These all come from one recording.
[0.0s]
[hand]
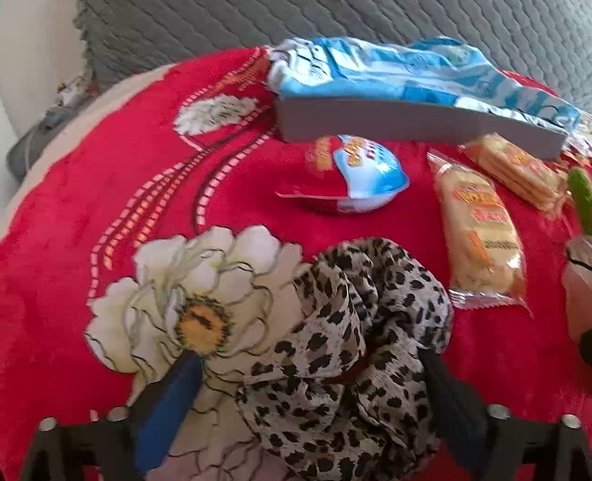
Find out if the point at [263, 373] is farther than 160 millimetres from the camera no
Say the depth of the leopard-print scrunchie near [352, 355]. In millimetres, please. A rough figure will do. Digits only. 78
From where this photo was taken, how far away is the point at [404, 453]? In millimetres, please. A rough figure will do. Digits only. 62
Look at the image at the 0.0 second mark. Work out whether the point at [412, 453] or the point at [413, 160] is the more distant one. point at [413, 160]
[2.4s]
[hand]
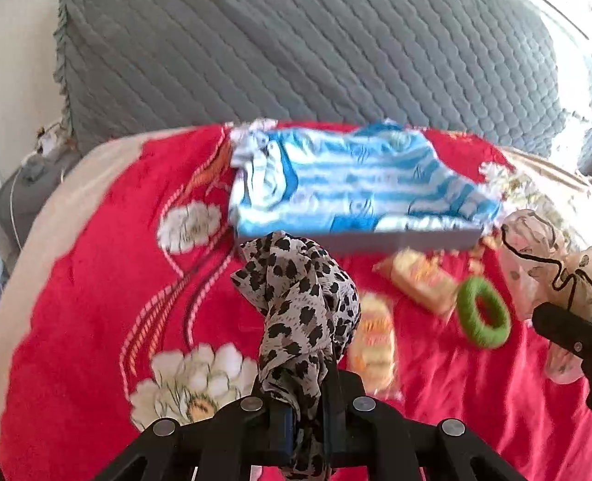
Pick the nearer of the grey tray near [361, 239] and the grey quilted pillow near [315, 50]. grey tray
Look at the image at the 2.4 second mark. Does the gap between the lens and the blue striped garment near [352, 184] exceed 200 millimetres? yes
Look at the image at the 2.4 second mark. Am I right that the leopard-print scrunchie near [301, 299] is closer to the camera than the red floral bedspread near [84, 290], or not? yes
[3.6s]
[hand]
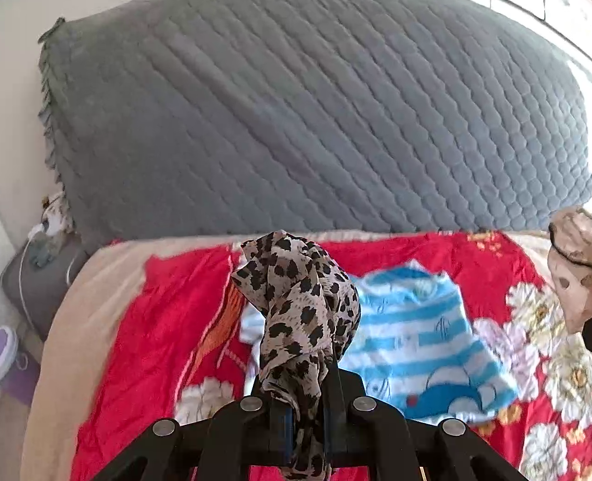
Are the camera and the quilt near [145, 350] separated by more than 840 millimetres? no
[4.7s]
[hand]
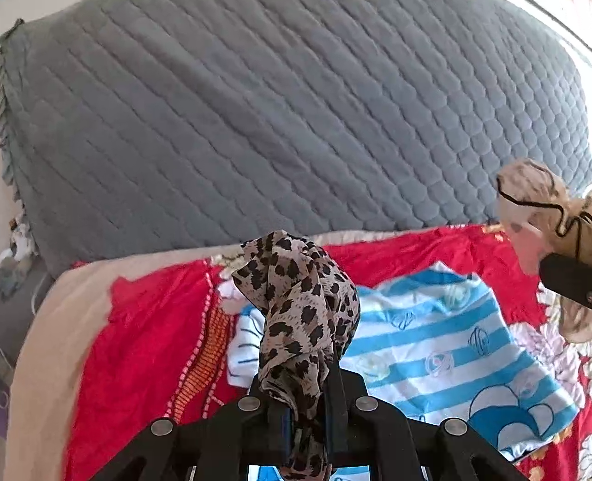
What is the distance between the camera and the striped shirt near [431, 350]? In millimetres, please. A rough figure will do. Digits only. 294
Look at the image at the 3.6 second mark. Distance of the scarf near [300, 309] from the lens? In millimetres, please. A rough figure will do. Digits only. 92
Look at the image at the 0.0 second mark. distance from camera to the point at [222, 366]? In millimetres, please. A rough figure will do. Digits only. 116
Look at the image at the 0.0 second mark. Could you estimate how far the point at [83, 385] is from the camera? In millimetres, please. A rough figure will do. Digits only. 99
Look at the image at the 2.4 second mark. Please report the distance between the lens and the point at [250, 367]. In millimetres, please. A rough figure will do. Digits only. 231
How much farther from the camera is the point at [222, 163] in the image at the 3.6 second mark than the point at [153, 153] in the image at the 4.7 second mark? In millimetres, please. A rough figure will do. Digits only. 123
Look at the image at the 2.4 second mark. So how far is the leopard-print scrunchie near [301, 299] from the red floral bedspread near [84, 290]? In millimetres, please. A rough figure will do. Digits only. 302
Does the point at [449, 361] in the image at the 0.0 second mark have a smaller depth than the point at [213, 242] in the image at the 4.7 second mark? yes
